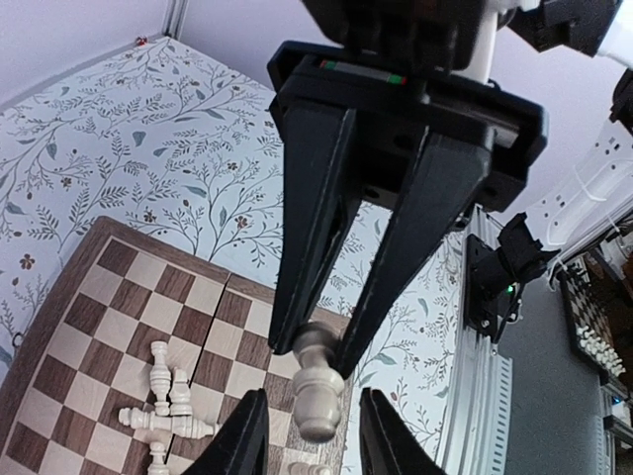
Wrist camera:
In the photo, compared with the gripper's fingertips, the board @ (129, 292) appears higher.
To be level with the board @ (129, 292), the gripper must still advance 14.7 cm.
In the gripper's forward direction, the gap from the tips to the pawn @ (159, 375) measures 8.8 cm.
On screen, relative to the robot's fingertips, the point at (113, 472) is lower.
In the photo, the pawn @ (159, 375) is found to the left of the gripper.
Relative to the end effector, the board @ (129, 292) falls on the left.
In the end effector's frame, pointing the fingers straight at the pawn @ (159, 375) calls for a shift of 11.5 cm left and 10.2 cm down.
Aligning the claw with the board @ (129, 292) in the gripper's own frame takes 16.0 cm left and 7.0 cm down.
